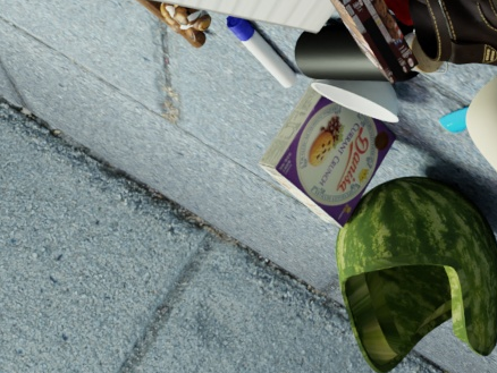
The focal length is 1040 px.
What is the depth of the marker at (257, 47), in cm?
134.3
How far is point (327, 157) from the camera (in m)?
1.320
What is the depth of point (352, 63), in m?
1.052
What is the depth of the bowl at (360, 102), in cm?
122.1
